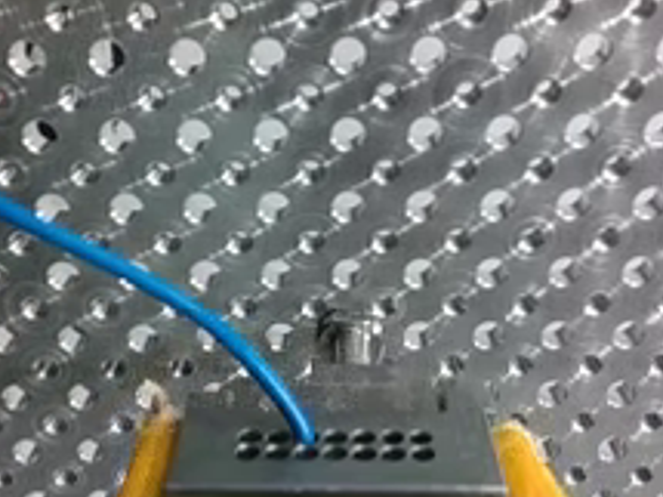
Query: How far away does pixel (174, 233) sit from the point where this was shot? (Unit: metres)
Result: Somewhere near 0.25 metres.
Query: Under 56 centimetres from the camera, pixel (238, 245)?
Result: yes
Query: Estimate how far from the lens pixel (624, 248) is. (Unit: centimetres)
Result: Somewhere near 26 centimetres.
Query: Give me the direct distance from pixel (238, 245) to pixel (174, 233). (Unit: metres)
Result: 0.02 metres
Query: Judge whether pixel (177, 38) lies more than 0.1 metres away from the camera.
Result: yes
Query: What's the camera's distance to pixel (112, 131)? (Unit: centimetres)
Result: The depth is 24 centimetres.
